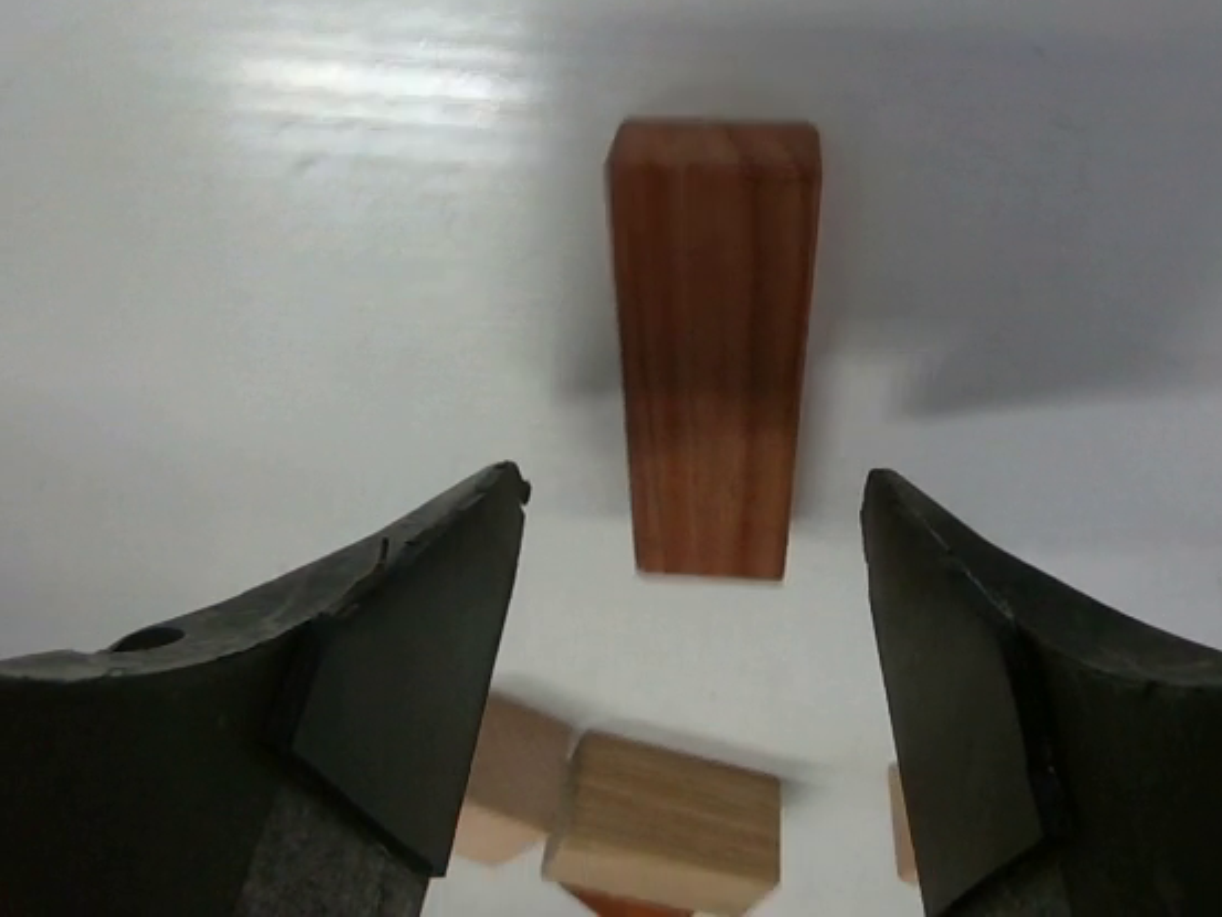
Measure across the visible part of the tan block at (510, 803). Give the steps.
Actual size ~ 3.8 cm
Edge pixels: (498, 861), (532, 711)
Size in pixels = sqrt((532 - 498)**2 + (861 - 711)**2) = 154 px
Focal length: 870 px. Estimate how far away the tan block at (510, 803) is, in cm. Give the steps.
Distance from the camera = focal length * actual size / size in pixels = 870 * 3.8 / 154 = 21.5 cm
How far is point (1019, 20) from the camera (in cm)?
11.5
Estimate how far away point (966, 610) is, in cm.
8.8
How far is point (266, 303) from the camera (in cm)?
15.1
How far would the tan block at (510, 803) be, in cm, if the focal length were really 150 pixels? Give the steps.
Distance from the camera = focal length * actual size / size in pixels = 150 * 3.8 / 154 = 3.7 cm
